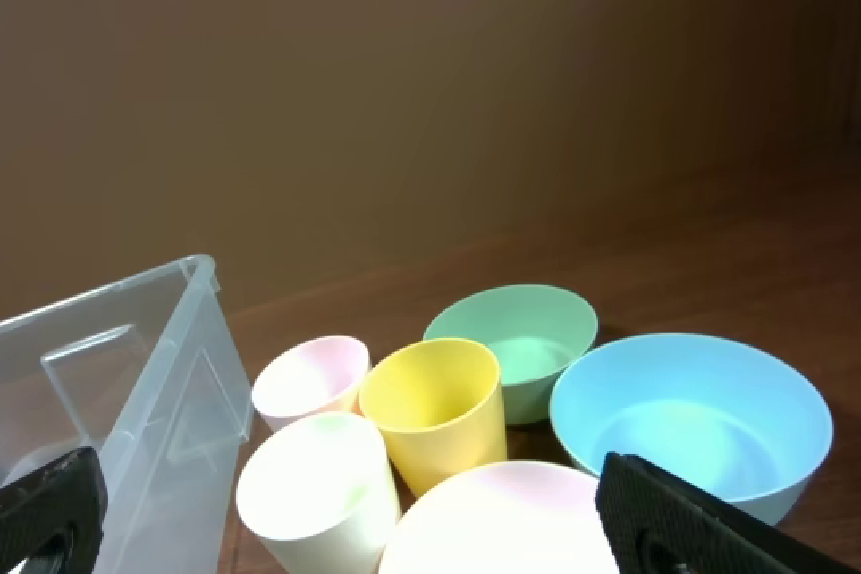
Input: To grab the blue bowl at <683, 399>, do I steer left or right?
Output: right
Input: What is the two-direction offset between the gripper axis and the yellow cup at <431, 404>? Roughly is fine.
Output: right: 4 cm, then down: 13 cm
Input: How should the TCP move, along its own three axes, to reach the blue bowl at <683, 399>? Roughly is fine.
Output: right: 19 cm, then down: 12 cm, then forward: 18 cm
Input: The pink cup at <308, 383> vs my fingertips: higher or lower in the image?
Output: higher
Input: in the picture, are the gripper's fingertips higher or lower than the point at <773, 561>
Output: higher
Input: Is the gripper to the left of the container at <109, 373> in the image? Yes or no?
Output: no
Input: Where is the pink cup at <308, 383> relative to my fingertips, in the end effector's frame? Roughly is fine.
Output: left: 4 cm, then down: 14 cm, then forward: 22 cm
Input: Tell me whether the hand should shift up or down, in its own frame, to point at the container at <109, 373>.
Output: down
